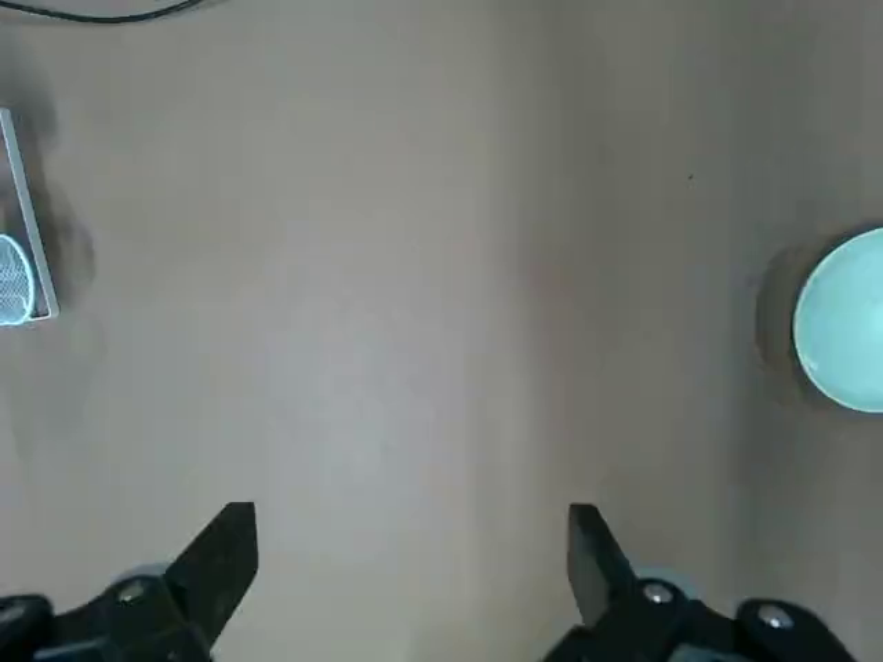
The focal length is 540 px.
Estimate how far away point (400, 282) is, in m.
0.590
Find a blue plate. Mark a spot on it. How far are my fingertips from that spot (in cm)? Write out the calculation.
Where the fingertips would meet: at (415, 512), depth ~ 15.6 cm
Blue plate: at (838, 316), depth ~ 57.9 cm
Forward = object depth - fingertip depth = 57.9 - 15.6 = 42.3 cm
Right of the fingertips ~ 43.9 cm
Down from the fingertips ~ -7.5 cm
Straight-line distance = sqrt(forward**2 + right**2 + down**2) = sqrt(42.3**2 + 43.9**2 + (-7.5)**2) = 61.4 cm
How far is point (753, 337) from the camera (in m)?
0.593
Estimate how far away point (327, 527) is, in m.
0.630
